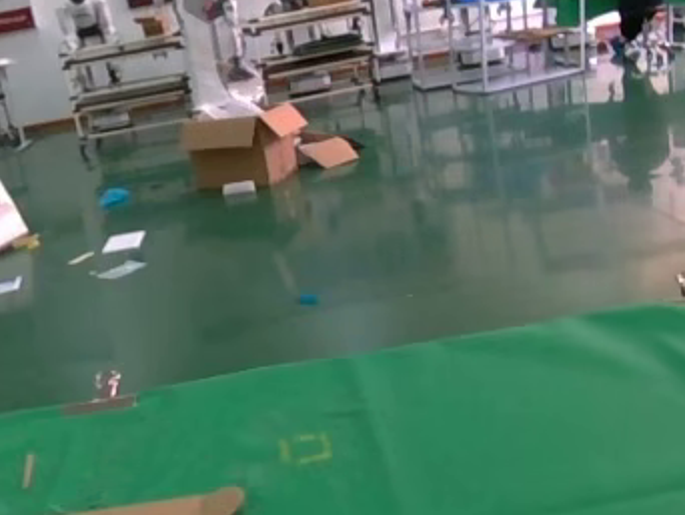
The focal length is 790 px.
- in the picture how much farther away pixel (291, 47) is than pixel (379, 379)
- 5.58 metres.
- What's the z-distance of pixel (317, 19) from the camera?
- 6.04 metres.
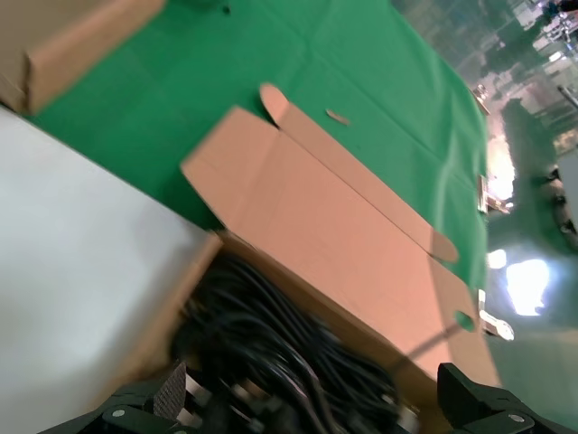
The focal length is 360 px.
- in the picture how much farther away pixel (421, 207) is than pixel (343, 407)
- 0.21 metres.
- What's the z-distance of pixel (416, 276) from the camera?
- 0.37 metres.
